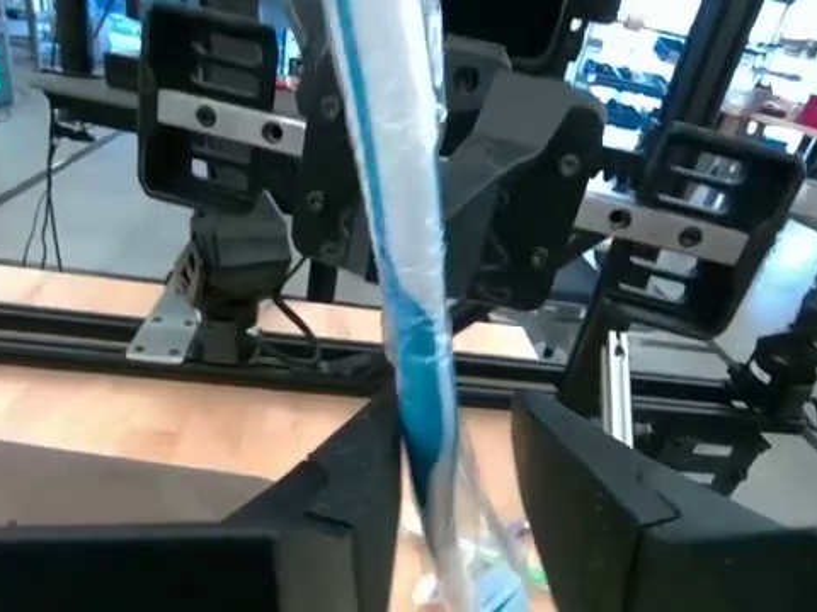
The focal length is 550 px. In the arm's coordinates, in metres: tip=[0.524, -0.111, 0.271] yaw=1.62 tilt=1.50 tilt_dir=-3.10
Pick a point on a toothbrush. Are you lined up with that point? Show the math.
Toothbrush: at (402, 255)
Going straight down, the gripper lands: below the image
Error right in the image ≈ -0.016 m
Error up in the image ≈ -0.018 m (measured in the arm's xy plane; from this camera angle, the point appears above the landing spot)
Image right, in the arm's axes = (cos(yaw), sin(yaw)) = (cos(1.62), sin(1.62)) = (-0.049, 0.999)
Image up, in the arm's axes = (-sin(yaw), cos(yaw)) = (-0.999, -0.049)
Move = error right · image right + error up · image up = -0.016 · (-0.049, 0.999) + (-0.018) · (-0.999, -0.049) = (0.019, -0.015) m
Target = tip + move = (0.524, -0.111) + (0.019, -0.015) = (0.543, -0.126) m
Length of the move = √(0.019² + (-0.015)²) = 0.024 m
Lined up (within 0.02 m)? 0.024 ≥ 0.02, so no
